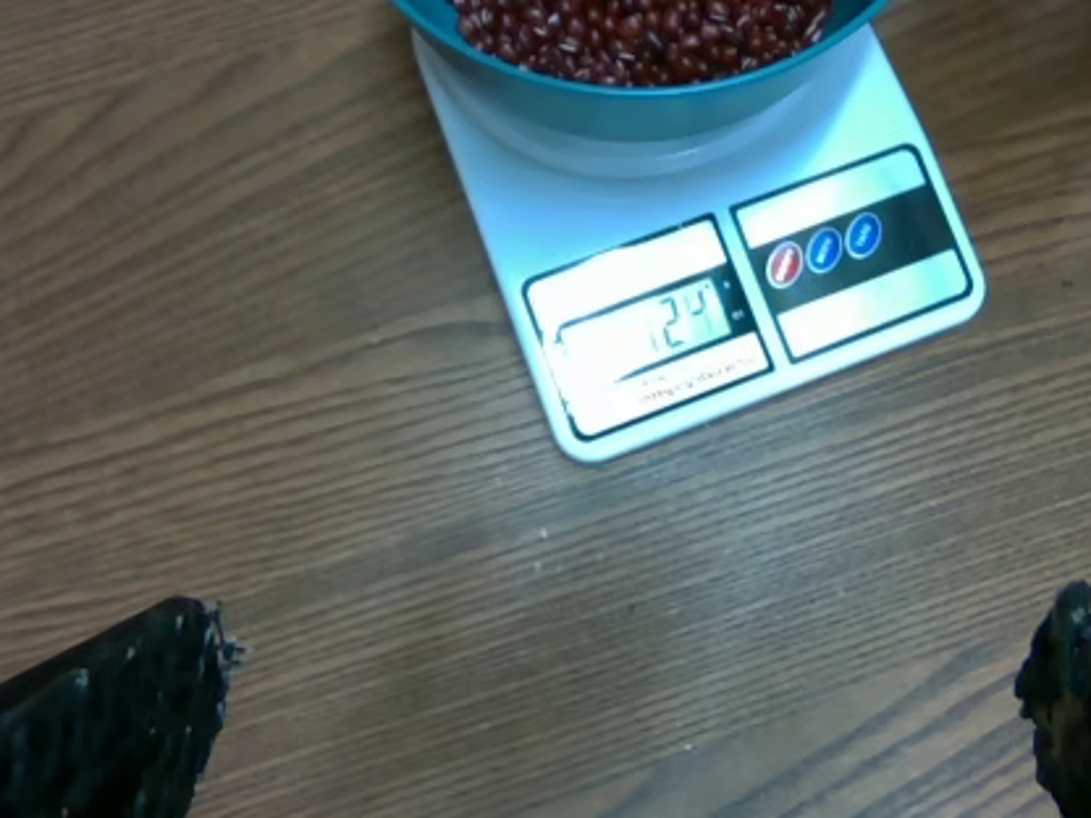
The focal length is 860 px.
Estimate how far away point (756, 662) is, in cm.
27.0
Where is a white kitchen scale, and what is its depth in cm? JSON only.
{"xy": [735, 258], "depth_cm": 28.0}
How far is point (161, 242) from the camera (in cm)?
30.0
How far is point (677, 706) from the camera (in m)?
0.27
